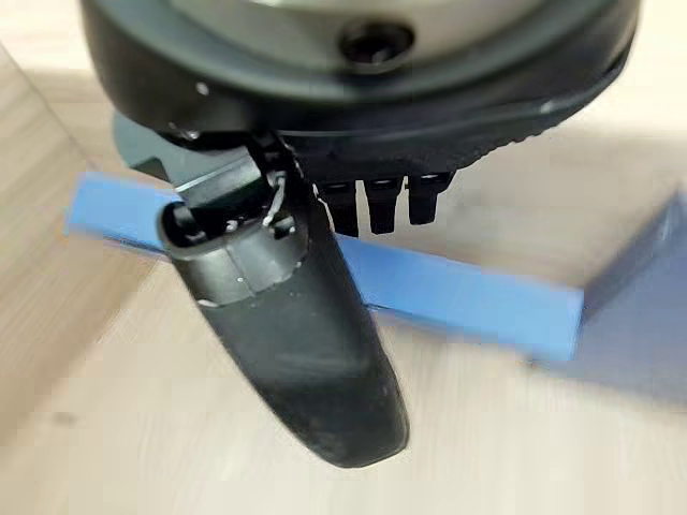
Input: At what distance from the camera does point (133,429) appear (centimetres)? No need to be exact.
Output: 30
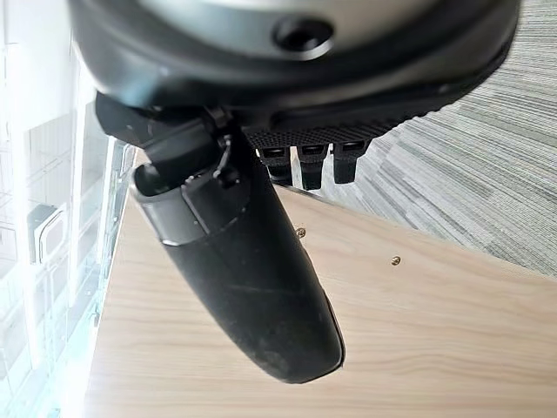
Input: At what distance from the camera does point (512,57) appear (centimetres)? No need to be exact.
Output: 73
